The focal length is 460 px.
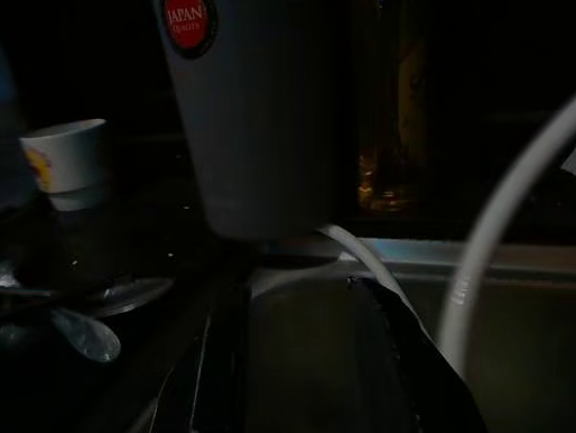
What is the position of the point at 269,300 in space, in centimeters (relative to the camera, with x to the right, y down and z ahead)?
(-1.4, 6.3, 34.2)

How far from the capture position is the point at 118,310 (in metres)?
0.277

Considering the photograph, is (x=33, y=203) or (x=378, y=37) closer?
(x=378, y=37)

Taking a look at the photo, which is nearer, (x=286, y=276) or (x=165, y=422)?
(x=165, y=422)

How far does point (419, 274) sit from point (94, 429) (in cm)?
24.6

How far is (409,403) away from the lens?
0.068 meters

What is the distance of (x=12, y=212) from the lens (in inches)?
18.78

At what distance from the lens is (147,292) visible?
28.7 cm

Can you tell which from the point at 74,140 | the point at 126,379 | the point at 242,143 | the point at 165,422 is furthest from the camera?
the point at 74,140

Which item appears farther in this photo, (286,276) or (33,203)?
(33,203)

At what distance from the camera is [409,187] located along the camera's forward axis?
38.6 cm

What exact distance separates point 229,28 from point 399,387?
0.261 meters

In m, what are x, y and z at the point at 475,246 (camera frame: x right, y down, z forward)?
(0.090, 0.014, 0.219)

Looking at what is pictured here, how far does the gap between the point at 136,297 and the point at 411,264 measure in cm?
20.6

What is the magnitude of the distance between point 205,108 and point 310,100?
0.241ft

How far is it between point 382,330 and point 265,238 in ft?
0.842

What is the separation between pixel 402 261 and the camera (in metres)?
0.354

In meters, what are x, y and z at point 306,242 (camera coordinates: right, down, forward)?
(0.014, 0.020, 0.352)

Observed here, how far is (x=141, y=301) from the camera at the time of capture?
283 mm

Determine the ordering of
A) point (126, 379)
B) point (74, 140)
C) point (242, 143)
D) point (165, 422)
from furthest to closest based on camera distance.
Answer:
point (74, 140), point (242, 143), point (126, 379), point (165, 422)

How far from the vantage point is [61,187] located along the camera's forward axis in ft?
1.477

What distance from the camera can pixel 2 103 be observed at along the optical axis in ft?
1.595

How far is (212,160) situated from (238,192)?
1.13 inches
